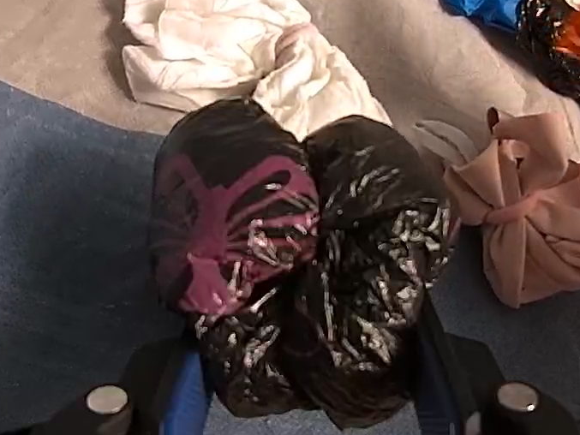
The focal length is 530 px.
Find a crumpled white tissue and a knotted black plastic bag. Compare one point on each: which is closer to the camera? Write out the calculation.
Crumpled white tissue: at (215, 42), depth: about 18.6 cm
Knotted black plastic bag: at (302, 248), depth: about 9.9 cm
Depths: 9.9 < 18.6
Answer: knotted black plastic bag
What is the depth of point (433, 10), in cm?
27.8
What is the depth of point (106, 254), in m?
0.15
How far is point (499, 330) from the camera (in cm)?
18.2
